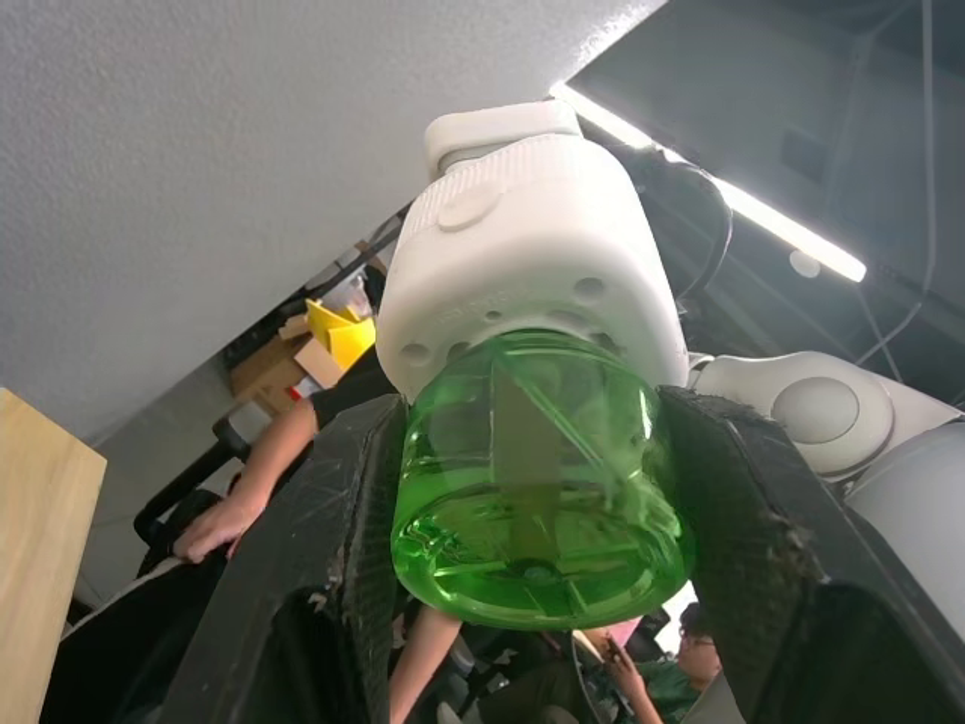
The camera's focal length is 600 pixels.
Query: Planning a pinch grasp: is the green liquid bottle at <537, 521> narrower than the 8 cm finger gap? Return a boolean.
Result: True
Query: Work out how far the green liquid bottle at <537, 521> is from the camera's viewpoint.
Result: 8.0 cm
